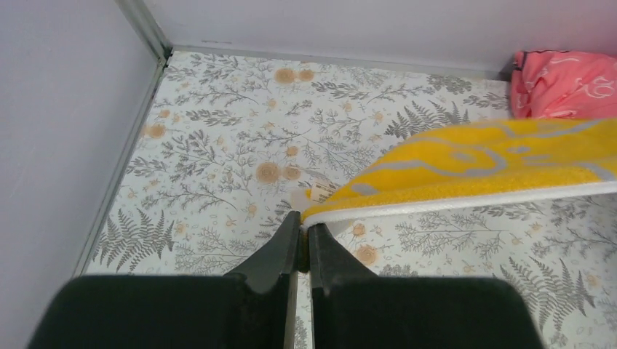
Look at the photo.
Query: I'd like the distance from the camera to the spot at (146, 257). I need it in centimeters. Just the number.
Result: 47.2
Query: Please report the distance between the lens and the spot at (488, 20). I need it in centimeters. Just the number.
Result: 49.8
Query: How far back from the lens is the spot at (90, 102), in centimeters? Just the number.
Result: 50.3
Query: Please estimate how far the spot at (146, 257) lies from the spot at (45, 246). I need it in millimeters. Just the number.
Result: 140
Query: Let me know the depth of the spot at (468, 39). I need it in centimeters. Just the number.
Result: 53.5
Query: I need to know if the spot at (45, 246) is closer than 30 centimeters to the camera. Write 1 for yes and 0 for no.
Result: 0
